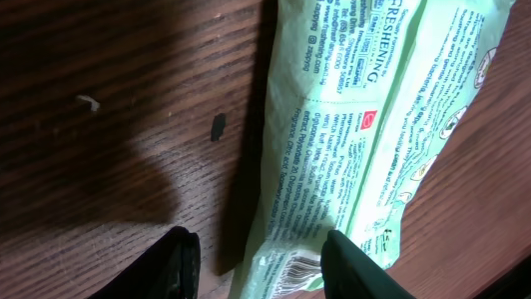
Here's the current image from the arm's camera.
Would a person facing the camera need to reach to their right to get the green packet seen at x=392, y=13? no
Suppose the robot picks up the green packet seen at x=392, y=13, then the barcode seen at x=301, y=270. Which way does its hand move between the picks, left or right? left
